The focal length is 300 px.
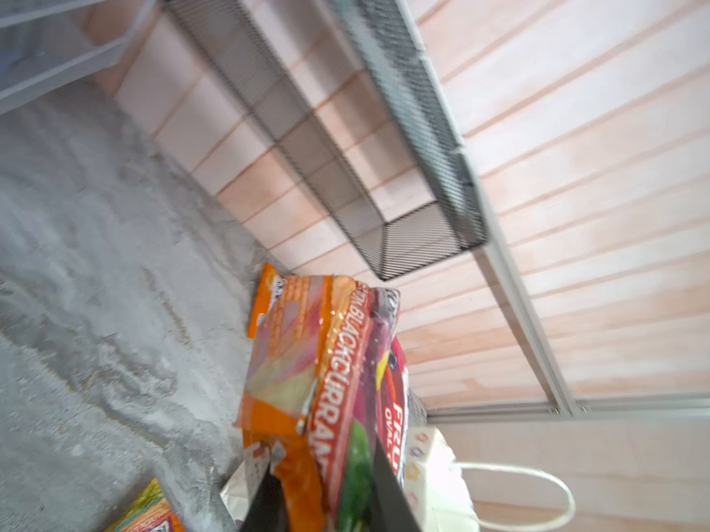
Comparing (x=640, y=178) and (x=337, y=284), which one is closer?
(x=337, y=284)

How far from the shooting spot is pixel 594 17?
0.33 metres

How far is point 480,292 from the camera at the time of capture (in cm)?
61.9

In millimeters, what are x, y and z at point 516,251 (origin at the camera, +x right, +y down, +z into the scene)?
(272, -22, 540)

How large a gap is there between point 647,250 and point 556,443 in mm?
551

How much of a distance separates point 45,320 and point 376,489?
0.40 metres

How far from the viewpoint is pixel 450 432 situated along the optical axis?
37.92 inches

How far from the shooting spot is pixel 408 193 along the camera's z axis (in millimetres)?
482

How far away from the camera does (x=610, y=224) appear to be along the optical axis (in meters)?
0.49

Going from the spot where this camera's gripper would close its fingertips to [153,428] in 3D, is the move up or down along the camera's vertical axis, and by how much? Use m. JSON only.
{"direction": "down", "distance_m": 0.132}

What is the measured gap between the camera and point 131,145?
41.4 cm

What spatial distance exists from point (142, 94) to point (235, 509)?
55.8cm

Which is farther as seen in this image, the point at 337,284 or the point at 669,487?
the point at 669,487

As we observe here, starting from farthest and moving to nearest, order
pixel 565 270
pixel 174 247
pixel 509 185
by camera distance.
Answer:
pixel 565 270 > pixel 509 185 > pixel 174 247

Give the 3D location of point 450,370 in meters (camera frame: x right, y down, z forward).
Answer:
(0.252, 0.266, 0.828)

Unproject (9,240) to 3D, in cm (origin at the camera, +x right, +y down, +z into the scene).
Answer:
(-36.0, -2.6, 27.5)

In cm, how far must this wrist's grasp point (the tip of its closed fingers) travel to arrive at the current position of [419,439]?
29.3

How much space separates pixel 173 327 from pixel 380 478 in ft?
1.37

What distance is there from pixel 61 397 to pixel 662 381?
1083mm

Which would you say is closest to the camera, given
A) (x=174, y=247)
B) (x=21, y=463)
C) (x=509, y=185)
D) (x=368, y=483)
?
(x=368, y=483)

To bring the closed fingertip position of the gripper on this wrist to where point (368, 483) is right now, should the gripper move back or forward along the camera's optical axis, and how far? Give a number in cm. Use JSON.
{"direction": "back", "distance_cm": 2.8}

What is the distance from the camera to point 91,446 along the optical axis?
28.2cm

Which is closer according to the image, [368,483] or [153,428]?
[368,483]

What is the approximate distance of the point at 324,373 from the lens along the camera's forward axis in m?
0.07

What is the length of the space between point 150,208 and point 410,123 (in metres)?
0.37

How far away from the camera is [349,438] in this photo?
0.07 metres

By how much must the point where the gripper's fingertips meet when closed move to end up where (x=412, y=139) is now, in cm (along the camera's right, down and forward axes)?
(6.3, -16.5, 20.1)
